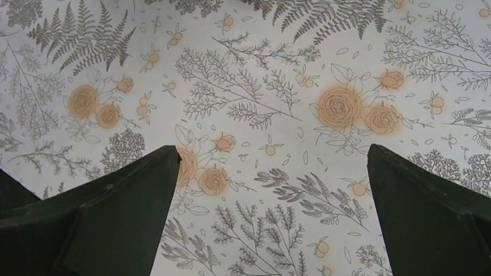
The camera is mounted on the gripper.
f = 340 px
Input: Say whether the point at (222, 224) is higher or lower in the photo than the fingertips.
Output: The point at (222, 224) is lower in the photo.
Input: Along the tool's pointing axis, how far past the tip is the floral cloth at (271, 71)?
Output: Something like 0.171 metres.
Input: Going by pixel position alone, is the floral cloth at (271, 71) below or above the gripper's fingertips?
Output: The floral cloth at (271, 71) appears above the gripper's fingertips in the picture.
